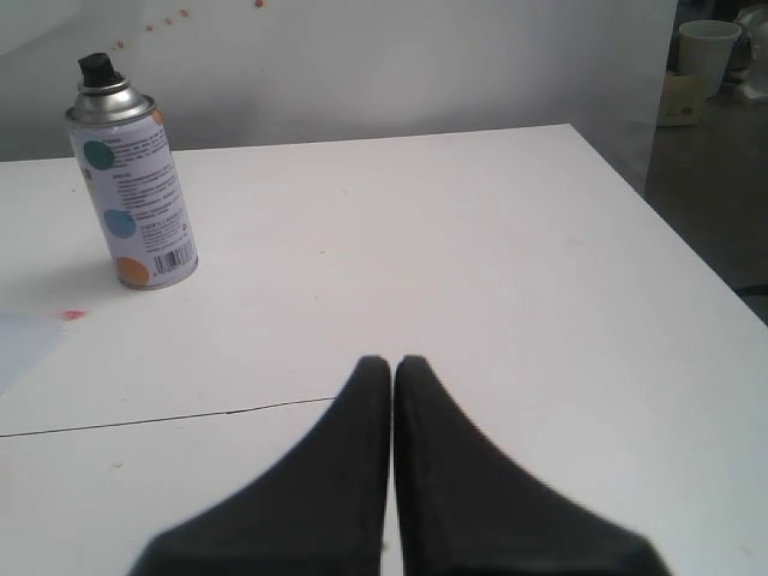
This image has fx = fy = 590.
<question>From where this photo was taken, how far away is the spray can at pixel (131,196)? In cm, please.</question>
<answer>Roughly 41.2 cm.</answer>
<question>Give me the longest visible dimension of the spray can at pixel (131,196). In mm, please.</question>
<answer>Roughly 171 mm.</answer>
